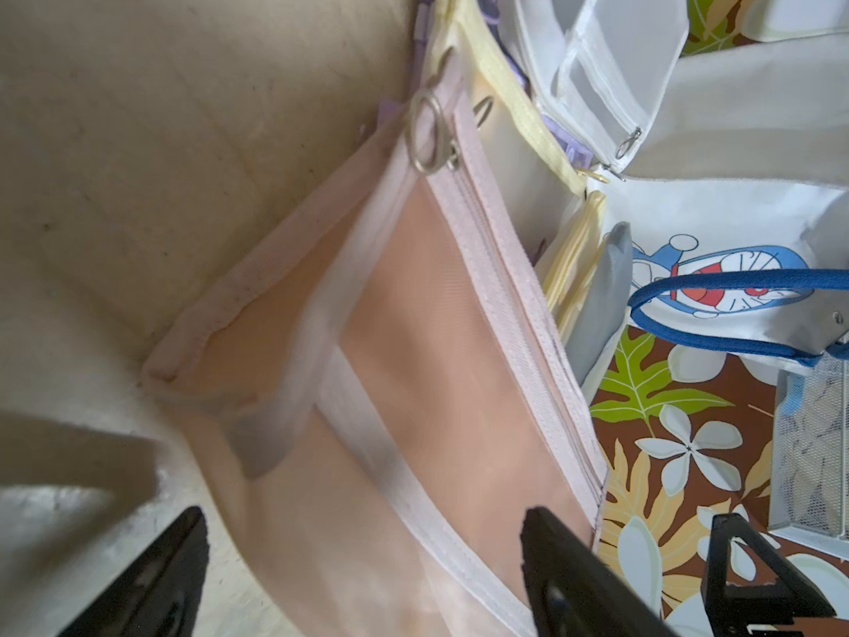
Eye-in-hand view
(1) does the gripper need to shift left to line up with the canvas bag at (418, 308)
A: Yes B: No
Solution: B
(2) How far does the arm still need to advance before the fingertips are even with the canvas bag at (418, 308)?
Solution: 2.7 centimetres.
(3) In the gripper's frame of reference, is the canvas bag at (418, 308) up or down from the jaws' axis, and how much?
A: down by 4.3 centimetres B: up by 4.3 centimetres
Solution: B
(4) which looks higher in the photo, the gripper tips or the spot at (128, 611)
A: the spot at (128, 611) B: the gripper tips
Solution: B
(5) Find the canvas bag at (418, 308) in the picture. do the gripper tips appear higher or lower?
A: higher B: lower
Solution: B
